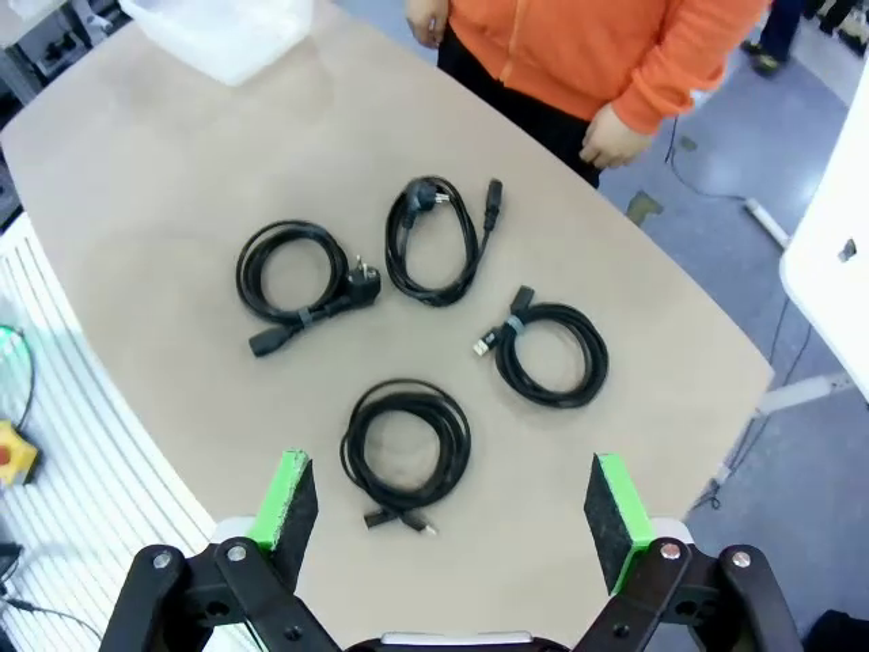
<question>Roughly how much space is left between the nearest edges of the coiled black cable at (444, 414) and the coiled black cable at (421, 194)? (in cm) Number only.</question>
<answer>8</answer>
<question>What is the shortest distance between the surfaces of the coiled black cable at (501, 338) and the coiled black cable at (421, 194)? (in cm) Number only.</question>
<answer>5</answer>
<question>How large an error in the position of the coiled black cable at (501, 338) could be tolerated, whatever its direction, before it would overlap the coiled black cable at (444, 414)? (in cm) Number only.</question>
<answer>5</answer>
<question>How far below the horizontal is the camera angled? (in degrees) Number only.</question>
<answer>72</answer>
